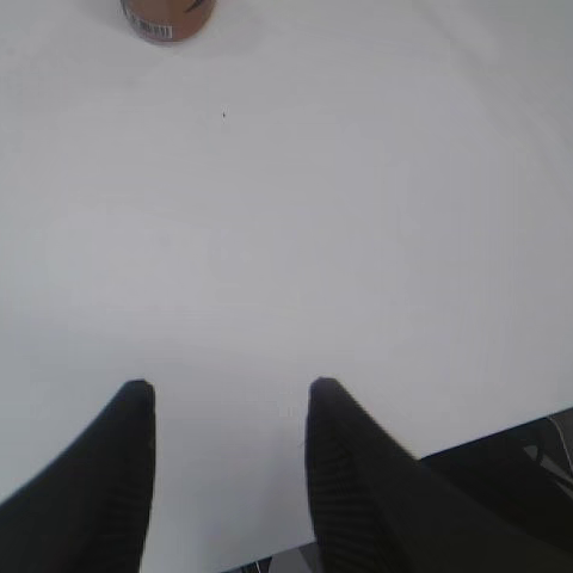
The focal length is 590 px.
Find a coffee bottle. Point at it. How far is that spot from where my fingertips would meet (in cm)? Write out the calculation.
Where the fingertips would meet: pixel (232, 422), depth ≈ 12.0 cm
Coffee bottle: pixel (161, 20), depth ≈ 32.6 cm
Forward = object depth - fingertip depth = 32.6 - 12.0 = 20.6 cm
Right of the fingertips ≈ -3.5 cm
Down from the fingertips ≈ -16.7 cm
Straight-line distance = sqrt(forward^2 + right^2 + down^2) = sqrt(20.6^2 + (-3.5)^2 + (-16.7)^2) = 26.7 cm
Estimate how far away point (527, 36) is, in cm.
36.3
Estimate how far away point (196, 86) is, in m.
0.352
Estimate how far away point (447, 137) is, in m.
0.354
